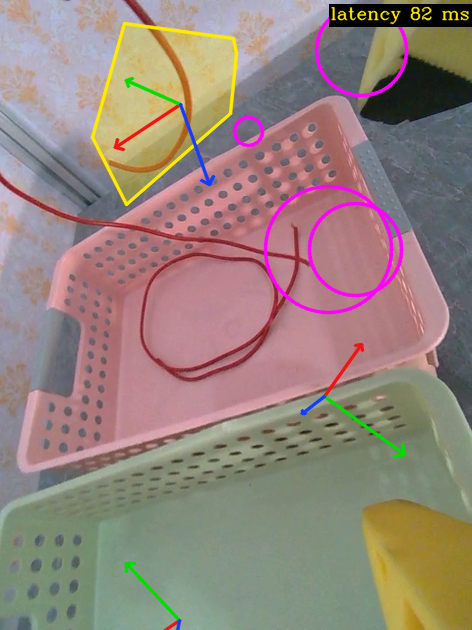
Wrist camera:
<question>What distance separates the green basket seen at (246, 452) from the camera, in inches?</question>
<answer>8.8 inches</answer>
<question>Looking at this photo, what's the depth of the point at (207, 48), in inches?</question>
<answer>19.5 inches</answer>
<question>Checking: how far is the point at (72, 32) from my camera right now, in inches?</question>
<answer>18.1 inches</answer>
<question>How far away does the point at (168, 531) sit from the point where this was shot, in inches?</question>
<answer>11.0 inches</answer>
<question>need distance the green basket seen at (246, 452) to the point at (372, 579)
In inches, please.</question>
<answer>3.7 inches</answer>
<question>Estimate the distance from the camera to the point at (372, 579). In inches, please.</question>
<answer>8.1 inches</answer>
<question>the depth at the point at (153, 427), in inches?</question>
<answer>13.0 inches</answer>
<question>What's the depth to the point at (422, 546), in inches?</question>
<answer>3.1 inches</answer>
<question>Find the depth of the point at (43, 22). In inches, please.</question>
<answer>17.7 inches</answer>
